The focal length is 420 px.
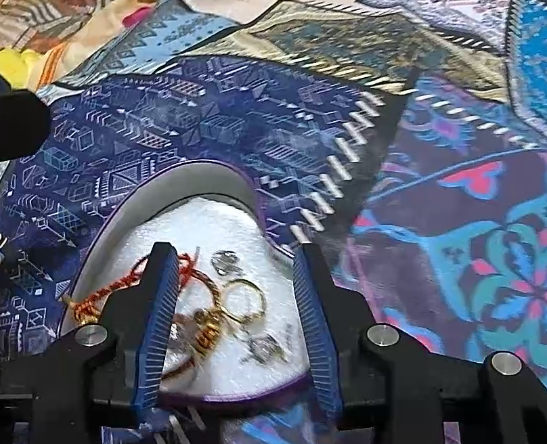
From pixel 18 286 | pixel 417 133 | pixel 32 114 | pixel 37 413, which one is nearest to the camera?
pixel 37 413

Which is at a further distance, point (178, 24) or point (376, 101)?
point (178, 24)

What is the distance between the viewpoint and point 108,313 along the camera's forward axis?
91 mm

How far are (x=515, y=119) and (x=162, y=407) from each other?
255 millimetres

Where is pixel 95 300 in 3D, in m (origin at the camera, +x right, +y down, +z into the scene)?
(-0.064, 0.031, 0.143)

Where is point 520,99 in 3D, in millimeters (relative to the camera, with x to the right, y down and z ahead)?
(195, -85, 274)

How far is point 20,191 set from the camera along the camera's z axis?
21.7 cm

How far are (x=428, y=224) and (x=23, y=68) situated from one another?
0.439 metres

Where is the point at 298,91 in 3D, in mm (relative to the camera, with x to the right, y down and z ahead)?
(15, -71, 223)

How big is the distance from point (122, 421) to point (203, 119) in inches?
7.14

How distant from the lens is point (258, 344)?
0.489 ft

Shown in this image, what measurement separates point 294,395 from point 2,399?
0.119 metres

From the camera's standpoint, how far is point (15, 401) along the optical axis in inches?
2.59

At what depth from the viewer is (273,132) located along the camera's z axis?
0.209 meters

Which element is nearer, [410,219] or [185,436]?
[185,436]

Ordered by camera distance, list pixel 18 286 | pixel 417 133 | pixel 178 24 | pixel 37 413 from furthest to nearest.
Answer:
pixel 178 24, pixel 417 133, pixel 18 286, pixel 37 413

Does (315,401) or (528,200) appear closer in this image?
(315,401)

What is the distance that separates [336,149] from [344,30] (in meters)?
0.170

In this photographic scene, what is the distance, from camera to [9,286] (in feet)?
0.577

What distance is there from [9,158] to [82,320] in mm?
65

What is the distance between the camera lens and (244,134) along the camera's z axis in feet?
0.697

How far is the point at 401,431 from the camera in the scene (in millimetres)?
61

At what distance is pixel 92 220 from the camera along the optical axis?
0.190 metres
